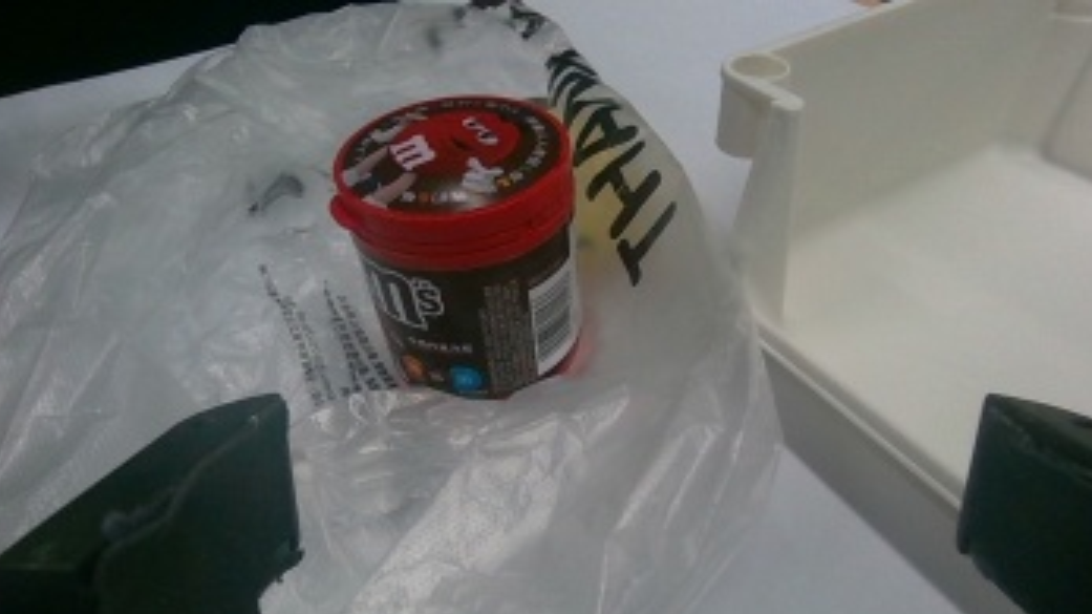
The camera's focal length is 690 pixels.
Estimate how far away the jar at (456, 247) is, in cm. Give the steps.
True size ≈ 5.6 cm
Edges: (361, 250), (572, 244)
Size in the image = √((572 − 361)² + (250 − 244)²) = 211 px
Depth = focal length × true size ÷ size in the image = 690 × 5.6 ÷ 211 = 18.3 cm
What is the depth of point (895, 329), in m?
0.229
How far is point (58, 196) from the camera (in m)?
0.292
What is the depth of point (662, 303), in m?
0.195
